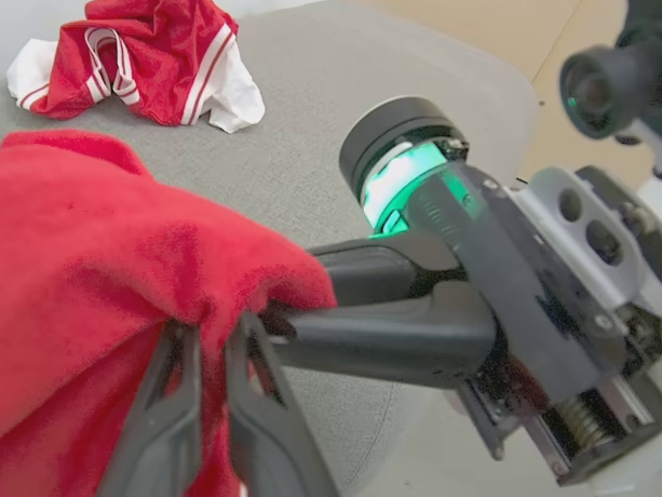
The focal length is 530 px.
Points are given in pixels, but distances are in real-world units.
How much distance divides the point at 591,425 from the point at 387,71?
0.735m

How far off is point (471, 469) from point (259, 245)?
2.598 ft

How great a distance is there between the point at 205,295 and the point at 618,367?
101 millimetres

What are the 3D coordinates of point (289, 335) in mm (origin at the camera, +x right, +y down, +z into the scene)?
(-9, 19, 115)

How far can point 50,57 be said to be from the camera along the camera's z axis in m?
0.509

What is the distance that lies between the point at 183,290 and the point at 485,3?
1.699m

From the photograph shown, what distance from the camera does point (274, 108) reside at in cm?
60.1

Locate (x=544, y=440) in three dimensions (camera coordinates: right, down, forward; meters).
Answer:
(0.053, 0.049, 0.147)

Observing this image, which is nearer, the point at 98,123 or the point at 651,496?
the point at 98,123

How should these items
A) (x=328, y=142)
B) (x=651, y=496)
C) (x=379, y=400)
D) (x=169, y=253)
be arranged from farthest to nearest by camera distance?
(x=651, y=496) → (x=328, y=142) → (x=379, y=400) → (x=169, y=253)

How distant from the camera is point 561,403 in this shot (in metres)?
0.144

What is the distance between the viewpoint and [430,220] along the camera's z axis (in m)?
0.170

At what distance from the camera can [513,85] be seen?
1101mm

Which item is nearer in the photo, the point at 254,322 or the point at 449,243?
the point at 254,322

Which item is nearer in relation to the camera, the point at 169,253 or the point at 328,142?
the point at 169,253

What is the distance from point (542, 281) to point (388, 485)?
648 mm

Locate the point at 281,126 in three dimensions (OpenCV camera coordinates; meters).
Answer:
(-0.054, -0.128, 0.573)

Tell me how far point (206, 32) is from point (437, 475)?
2.094 ft

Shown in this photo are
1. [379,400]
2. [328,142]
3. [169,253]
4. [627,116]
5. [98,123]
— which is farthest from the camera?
[328,142]

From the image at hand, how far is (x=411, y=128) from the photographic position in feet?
0.630

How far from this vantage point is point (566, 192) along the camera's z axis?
15.8 centimetres

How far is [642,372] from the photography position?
0.142 metres

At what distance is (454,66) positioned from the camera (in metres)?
0.971
